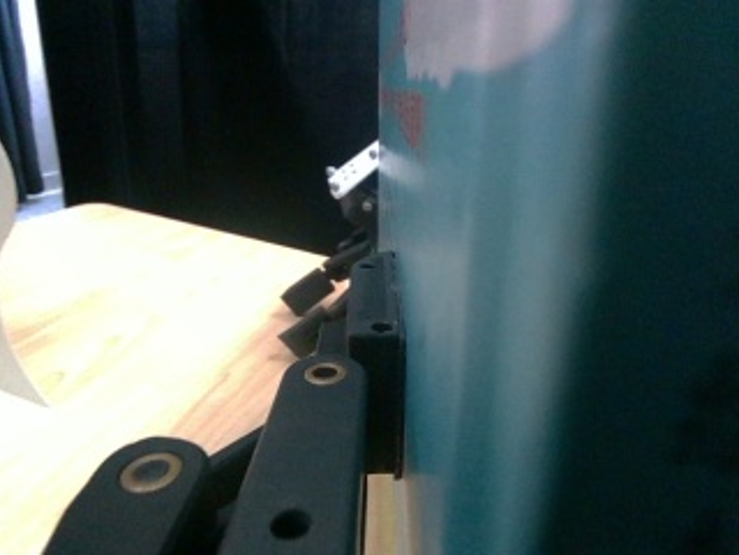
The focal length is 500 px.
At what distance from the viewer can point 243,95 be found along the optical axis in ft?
4.368

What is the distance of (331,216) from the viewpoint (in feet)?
4.411

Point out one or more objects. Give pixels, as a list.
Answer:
- teal cover [576,301]

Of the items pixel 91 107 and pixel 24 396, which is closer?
pixel 24 396

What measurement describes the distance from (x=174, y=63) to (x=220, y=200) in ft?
1.240

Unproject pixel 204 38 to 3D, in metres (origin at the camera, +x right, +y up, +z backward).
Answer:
(-0.434, 0.629, -1.316)

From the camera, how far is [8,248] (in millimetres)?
480

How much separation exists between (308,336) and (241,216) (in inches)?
46.33

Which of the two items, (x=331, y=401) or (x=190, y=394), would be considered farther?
(x=190, y=394)

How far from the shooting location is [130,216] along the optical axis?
591 millimetres

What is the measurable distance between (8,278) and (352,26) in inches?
38.63

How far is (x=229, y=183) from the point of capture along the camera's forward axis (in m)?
1.437

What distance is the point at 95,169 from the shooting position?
1.336 metres

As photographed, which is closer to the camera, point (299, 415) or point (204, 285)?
point (299, 415)

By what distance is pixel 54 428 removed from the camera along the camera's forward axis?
0.278 m

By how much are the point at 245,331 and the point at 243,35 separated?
112.1 cm

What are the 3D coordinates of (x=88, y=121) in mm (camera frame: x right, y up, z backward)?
(-724, 403, -1291)

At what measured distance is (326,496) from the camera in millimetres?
58
